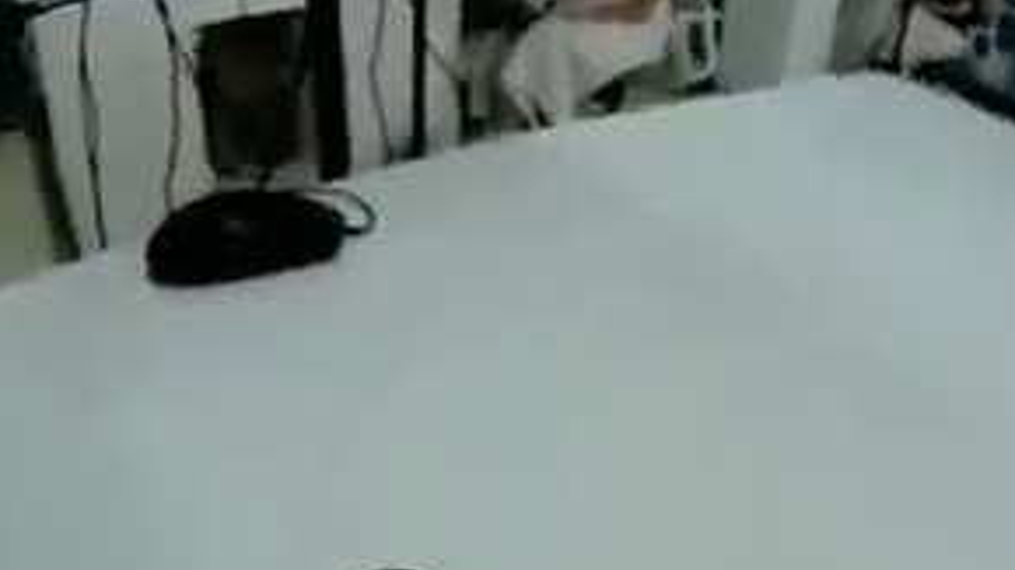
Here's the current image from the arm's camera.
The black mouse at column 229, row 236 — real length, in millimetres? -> My estimate is 112 millimetres.
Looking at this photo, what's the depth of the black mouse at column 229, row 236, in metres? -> The black mouse at column 229, row 236 sits about 0.393 metres away.
